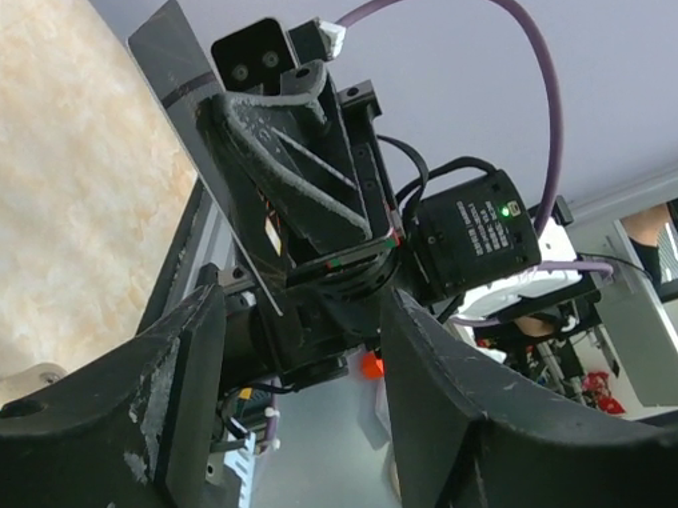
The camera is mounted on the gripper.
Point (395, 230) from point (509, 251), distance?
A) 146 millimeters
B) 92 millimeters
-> B
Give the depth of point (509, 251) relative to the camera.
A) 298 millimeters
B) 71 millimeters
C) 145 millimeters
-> A
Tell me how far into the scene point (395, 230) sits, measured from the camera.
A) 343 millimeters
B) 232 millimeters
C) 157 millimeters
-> B
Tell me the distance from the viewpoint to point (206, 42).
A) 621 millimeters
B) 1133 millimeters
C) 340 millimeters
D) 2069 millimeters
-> A
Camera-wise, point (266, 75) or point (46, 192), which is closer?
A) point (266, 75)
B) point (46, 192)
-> A
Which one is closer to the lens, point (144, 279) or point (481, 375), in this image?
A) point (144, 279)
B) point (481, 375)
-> B
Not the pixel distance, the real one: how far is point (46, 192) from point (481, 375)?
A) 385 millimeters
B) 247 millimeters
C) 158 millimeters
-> A
